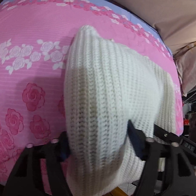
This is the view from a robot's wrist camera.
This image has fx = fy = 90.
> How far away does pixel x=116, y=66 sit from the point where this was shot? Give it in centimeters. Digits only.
10.1
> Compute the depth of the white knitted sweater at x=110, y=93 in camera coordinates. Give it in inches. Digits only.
3.6
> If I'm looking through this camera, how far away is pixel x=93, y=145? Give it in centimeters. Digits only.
7.9
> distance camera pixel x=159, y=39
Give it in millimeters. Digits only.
430
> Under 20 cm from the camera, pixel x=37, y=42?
Yes
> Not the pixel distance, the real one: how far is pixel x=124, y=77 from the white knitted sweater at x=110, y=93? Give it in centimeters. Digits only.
3.0
